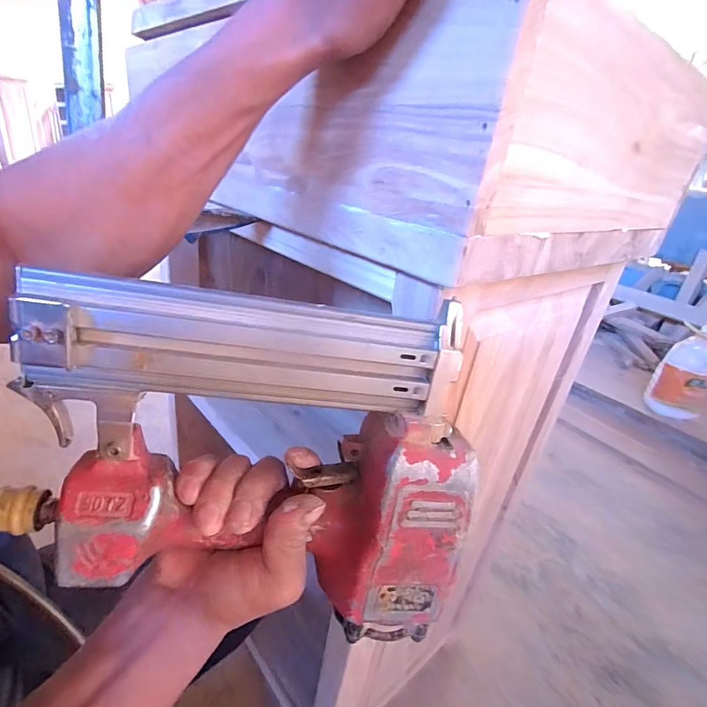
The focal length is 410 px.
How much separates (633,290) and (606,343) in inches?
12.49

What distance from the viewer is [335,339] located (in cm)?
23.1

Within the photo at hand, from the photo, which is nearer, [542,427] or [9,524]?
[9,524]

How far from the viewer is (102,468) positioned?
0.22 meters

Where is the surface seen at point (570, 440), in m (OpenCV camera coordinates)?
(0.742, 0.303, 1.465)

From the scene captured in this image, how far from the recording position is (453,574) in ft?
0.86

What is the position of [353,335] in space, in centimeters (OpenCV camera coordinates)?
(-0.1, -1.0, 23.4)

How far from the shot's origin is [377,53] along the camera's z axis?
0.24 m

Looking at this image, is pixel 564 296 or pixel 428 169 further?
pixel 564 296

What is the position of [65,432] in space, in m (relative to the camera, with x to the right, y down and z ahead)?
(-0.164, 0.045, 0.222)

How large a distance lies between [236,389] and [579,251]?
0.28m

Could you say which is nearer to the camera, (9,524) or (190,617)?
(9,524)

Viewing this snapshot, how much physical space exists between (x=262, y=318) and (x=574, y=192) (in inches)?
8.69

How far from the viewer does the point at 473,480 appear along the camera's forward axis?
0.25 m

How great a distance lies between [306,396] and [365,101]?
18.0cm

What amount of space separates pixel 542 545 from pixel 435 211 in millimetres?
1122

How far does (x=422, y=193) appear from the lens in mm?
236

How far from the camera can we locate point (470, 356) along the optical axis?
339 mm

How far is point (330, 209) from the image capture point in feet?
0.97

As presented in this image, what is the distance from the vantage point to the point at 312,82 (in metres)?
0.28

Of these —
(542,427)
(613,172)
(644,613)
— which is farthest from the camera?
(644,613)

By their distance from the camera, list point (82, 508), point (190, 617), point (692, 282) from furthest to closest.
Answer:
point (692, 282), point (190, 617), point (82, 508)

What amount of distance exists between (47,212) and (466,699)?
0.90 m
